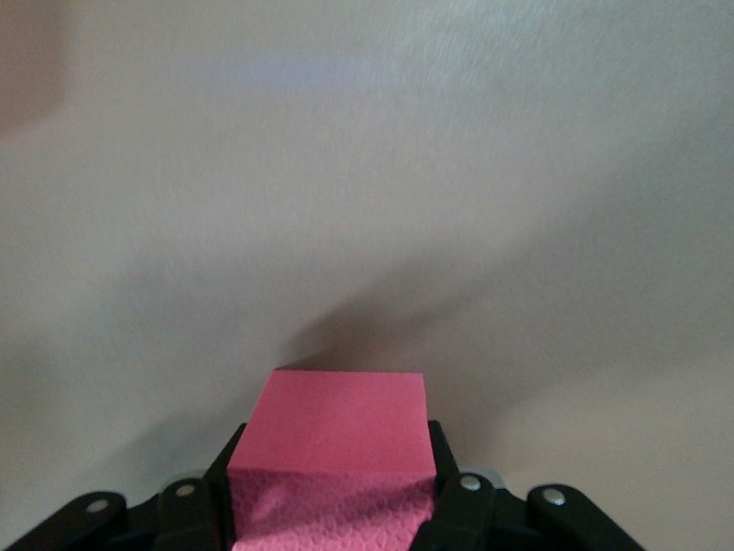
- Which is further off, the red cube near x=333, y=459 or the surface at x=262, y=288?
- The surface at x=262, y=288 is deeper.
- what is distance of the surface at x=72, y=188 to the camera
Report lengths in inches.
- Its depth is about 6.3 in.
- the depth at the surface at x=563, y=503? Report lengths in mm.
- About 101 mm from the camera.
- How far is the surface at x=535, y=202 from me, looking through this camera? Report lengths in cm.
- The depth is 15.7 cm.
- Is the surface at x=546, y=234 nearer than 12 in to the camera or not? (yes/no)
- Yes.
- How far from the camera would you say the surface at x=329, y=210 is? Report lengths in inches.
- Estimated at 6.3 in.
